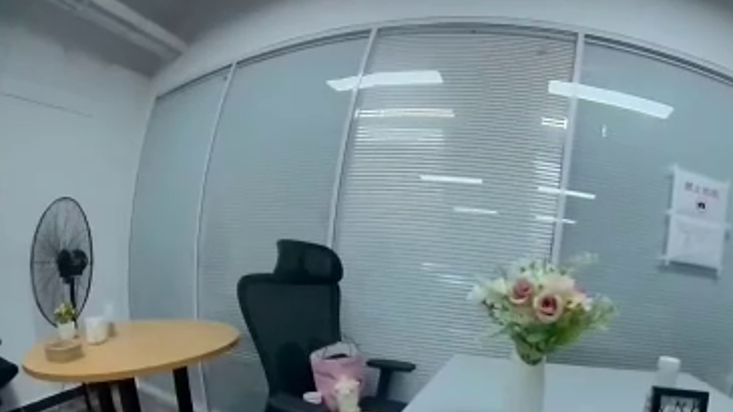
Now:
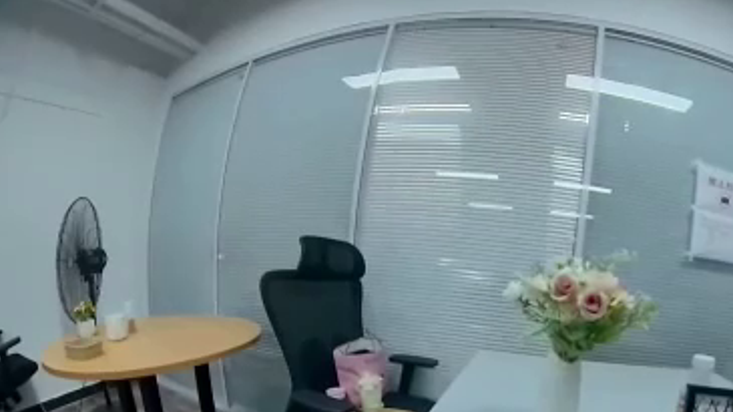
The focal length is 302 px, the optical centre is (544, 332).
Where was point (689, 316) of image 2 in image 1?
[666, 319]
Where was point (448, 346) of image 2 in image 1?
[427, 350]
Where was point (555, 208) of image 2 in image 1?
[536, 212]
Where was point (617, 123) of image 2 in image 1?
[595, 128]
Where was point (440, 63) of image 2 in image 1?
[423, 67]
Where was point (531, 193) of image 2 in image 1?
[513, 198]
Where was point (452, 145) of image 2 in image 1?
[435, 150]
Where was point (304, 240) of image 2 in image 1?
[281, 243]
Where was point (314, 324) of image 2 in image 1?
[291, 328]
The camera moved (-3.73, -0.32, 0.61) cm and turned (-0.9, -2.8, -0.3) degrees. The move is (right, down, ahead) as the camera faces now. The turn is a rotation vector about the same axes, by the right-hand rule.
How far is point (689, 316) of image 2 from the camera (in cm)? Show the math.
Same point in image 1: (666, 319)
Lens distortion: too large to triangulate
Depth ~ 140.6 cm
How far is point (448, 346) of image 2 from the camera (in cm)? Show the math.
Same point in image 1: (427, 350)
Lens distortion: small
With the camera's turn undone = (427, 350) rotated by (0.9, 2.8, 0.3) degrees = (444, 344)
Parallax in x = 444 - 448 = -4 px, too small to triangulate
Depth ~ 139.6 cm
